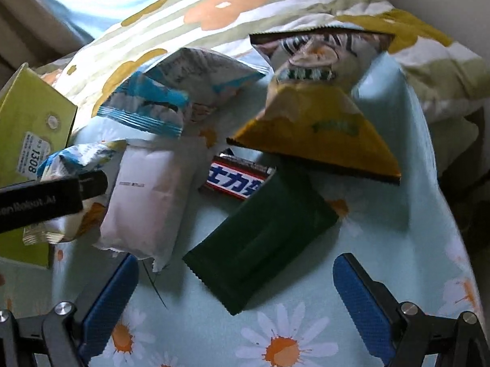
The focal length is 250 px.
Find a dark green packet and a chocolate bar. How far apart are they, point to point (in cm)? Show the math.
Dark green packet: at (262, 239), depth ≈ 15.2 cm
Chocolate bar: at (239, 182), depth ≈ 17.1 cm
Offset across the image ≈ 3.8 cm
Depth offset = 17.1 - 15.2 = 1.9 cm
Distance = √(offset across the image² + depth offset²) = √(3.8² + 1.9²) = 4.2 cm
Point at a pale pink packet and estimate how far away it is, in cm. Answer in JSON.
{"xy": [148, 202], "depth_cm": 17.2}
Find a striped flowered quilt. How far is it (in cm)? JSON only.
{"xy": [225, 4], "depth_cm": 66.2}
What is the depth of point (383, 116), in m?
0.163
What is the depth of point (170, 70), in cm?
18.3
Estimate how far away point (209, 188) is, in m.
0.181
